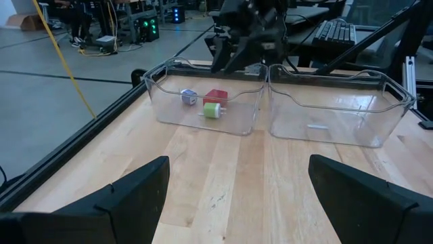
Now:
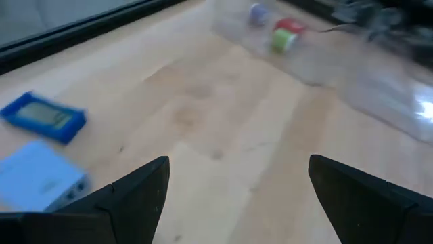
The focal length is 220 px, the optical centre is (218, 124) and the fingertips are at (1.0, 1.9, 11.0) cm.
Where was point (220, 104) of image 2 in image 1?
[180, 178]
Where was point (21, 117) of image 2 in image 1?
out of view
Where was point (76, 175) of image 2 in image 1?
out of view
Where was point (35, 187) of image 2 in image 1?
out of view
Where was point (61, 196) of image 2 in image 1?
out of view
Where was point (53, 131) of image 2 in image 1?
out of view
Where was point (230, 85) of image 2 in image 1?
[183, 159]
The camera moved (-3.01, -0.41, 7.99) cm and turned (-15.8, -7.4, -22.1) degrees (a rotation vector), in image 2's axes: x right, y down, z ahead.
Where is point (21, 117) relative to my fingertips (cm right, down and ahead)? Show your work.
In image 1: out of view, so can't triangulate
Depth ≈ 21.3 cm
Right of the camera ≈ -19.3 cm
Down from the camera ≈ -0.6 cm
From the fingertips = (right, down, depth) - fingertips = (-19.3, -0.6, 21.3) - (1.0, 1.9, 11.0) = (-20.3, -2.5, 10.3) cm
Is that point where the fingertips would close? no
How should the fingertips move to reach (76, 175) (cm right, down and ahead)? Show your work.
In image 1: out of view, so can't triangulate
Depth ≈ 17.7 cm
Right of the camera = (x - centre x) * depth / focal length = (76 - 218) * 17.7 / 220 = -11.4 cm
Down from the camera = (y - centre y) * depth / focal length = (175 - 124) * 17.7 / 220 = 4.1 cm
From the fingertips = (right, down, depth) - fingertips = (-11.4, 4.1, 17.7) - (1.0, 1.9, 11.0) = (-12.4, 2.2, 6.7) cm
Is that point where the fingertips would close? no
